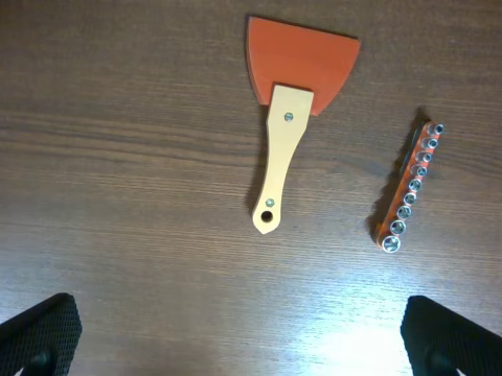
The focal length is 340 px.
[request] If I slice the image with a vertical cut through the gripper, which piece, left or right, would contain the wooden handle?
[reply] Right
[request] Swiping the wooden handle away from the gripper: left or right, from the camera's view?
[reply] Right
